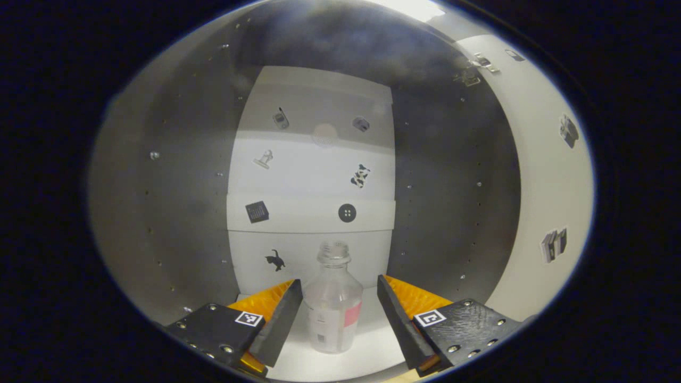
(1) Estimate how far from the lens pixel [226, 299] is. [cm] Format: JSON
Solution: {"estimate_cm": 19.4}
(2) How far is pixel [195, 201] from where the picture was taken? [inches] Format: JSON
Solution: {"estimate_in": 6.2}
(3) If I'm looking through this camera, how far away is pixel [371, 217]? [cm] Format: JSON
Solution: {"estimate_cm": 36.5}
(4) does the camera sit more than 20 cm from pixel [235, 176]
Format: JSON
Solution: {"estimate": true}
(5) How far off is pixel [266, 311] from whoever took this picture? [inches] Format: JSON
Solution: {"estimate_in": 3.3}
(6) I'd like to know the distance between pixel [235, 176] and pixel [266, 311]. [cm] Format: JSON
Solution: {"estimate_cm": 28.2}
